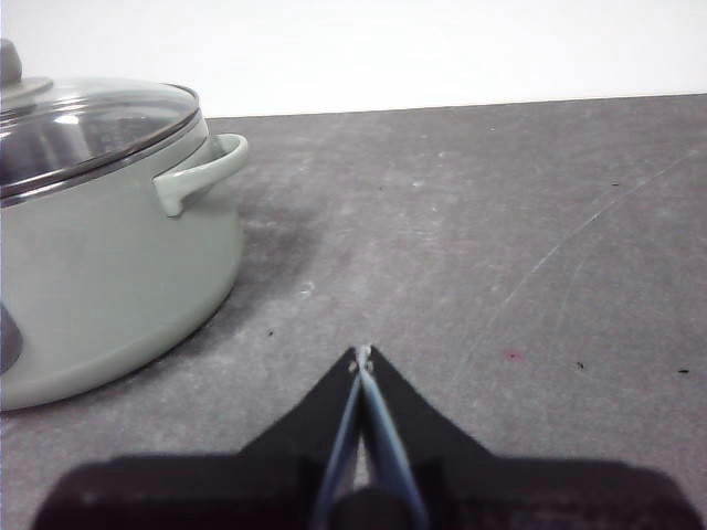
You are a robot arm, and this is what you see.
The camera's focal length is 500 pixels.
Camera-to-pot @ [105, 243] range?
Approx. 261 mm
Report the depth value at point [539, 169].
Approx. 511 mm
Based on this photo, what's the distance between point [462, 165] and the pot @ [105, 243]?
Approx. 388 mm
How far are point [582, 505] and point [498, 299] from each other?
Approx. 298 mm
